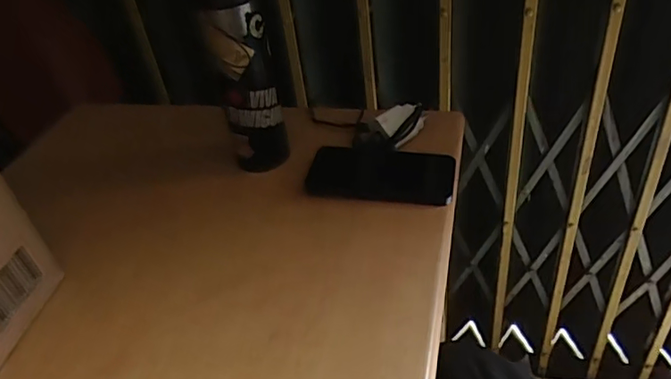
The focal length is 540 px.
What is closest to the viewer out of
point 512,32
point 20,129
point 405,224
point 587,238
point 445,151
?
point 405,224

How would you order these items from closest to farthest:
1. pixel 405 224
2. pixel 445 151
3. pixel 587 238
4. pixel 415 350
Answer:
1. pixel 415 350
2. pixel 405 224
3. pixel 445 151
4. pixel 587 238

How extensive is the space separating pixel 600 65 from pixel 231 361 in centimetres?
63.1

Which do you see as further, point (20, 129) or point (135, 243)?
point (20, 129)

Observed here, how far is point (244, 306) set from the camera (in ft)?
1.560

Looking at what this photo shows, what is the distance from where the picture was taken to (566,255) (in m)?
0.972

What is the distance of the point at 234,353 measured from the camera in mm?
438

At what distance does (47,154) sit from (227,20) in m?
0.341

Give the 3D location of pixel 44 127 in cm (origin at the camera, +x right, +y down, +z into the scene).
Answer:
(-39.9, -8.5, 73.4)

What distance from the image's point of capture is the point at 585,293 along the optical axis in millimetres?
1051

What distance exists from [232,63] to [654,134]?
63.9 centimetres

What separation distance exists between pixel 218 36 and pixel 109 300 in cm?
26.8

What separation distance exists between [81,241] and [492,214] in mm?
687

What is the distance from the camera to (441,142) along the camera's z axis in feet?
2.013

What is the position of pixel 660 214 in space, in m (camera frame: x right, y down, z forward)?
(0.540, 0.042, 0.891)

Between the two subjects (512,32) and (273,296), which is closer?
(273,296)

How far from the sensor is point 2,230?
45.0 centimetres

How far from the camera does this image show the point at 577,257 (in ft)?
3.266

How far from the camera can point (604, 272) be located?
1.002 meters

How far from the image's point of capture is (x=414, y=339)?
1.424ft

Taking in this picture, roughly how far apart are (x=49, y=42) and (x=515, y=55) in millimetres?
710

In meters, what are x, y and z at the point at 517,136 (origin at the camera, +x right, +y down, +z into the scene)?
(0.287, -0.084, 0.847)

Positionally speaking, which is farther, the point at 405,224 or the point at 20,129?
the point at 20,129
